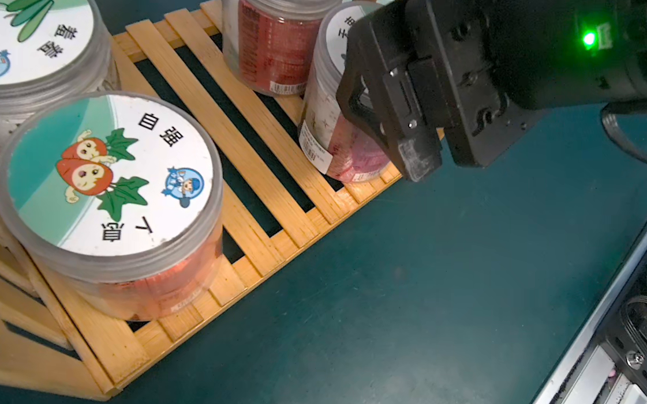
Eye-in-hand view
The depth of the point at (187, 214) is 0.173 meters.
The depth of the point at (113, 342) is 0.225 meters.
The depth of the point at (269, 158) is 0.309 meters.
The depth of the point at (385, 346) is 0.272 meters.
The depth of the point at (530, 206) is 0.355 meters.
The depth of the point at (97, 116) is 0.184 meters.
